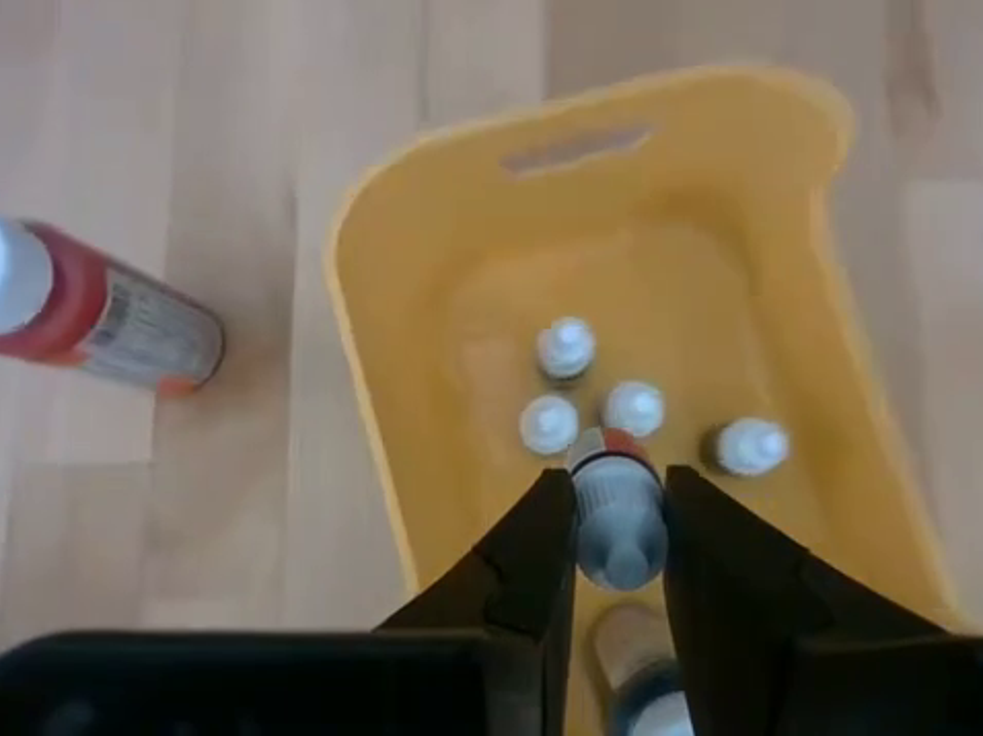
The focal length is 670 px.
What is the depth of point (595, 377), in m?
0.241
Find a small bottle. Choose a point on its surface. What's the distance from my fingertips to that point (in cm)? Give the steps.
Where the fingertips would meet: at (619, 493), depth ~ 11.0 cm
Small bottle: at (1, 280), depth ~ 14.6 cm
Ahead = object depth - fingertip depth = 14.6 - 11.0 = 3.6 cm
Right of the fingertips ~ -13.4 cm
Down from the fingertips ~ -4.0 cm
Straight-line distance = sqrt(ahead**2 + right**2 + down**2) = sqrt(3.6**2 + (-13.4)**2 + (-4.0)**2) = 14.4 cm
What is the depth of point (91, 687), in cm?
3.5
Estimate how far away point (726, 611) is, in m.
0.069
